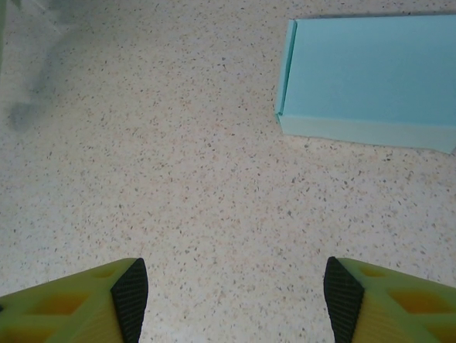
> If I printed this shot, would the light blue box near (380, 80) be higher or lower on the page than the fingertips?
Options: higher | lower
higher
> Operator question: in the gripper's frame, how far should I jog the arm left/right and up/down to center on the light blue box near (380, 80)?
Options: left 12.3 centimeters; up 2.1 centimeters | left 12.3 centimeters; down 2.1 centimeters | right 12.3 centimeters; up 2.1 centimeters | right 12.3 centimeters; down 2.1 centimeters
right 12.3 centimeters; up 2.1 centimeters
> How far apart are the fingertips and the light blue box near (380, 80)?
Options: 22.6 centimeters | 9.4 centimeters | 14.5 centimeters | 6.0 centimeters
22.6 centimeters
